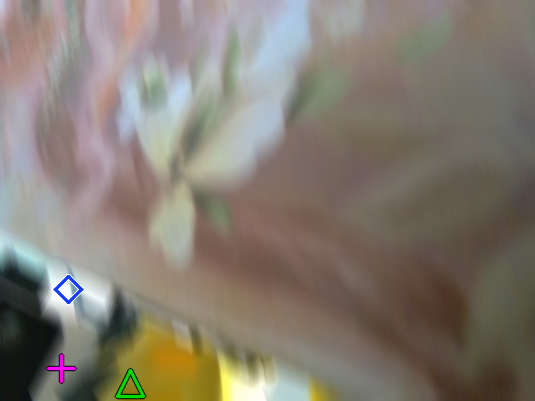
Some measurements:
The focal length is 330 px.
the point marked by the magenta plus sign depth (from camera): 139 millimeters.
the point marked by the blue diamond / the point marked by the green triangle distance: 715 millimeters.
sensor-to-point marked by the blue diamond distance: 668 millimeters.
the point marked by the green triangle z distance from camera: 73 millimeters.
